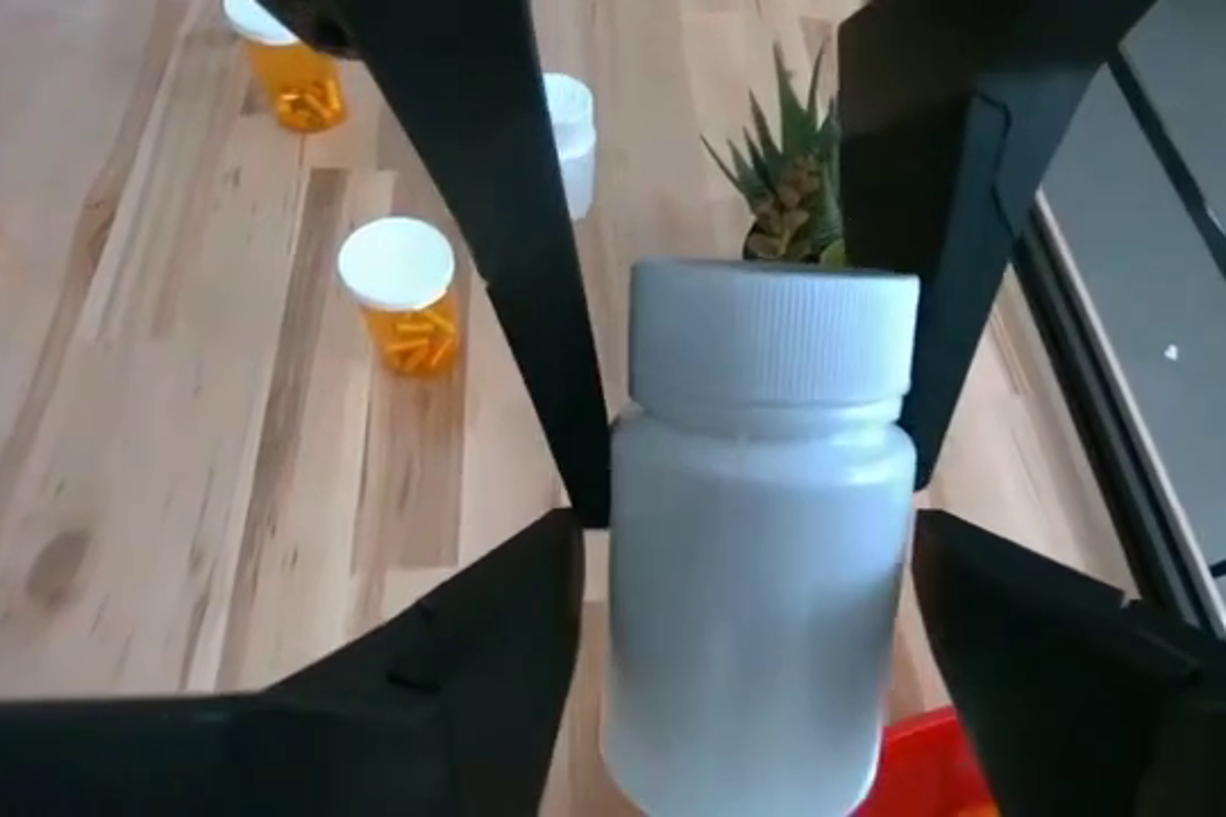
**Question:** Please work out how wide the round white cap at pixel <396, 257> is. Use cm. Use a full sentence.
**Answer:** The width of the round white cap at pixel <396, 257> is 4.5 cm.

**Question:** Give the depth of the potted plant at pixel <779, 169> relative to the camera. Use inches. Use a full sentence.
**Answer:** The potted plant at pixel <779, 169> has a depth from the camera of 13.0 in.

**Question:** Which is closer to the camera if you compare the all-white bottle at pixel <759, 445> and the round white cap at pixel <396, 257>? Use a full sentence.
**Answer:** Checking the all-white bottle at pixel <759, 445> against the round white cap at pixel <396, 257>, the one with less depth is the all-white bottle.

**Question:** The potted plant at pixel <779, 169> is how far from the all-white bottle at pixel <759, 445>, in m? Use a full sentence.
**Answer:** The all-white bottle at pixel <759, 445> and the potted plant at pixel <779, 169> sit about 0.277 m from each other.

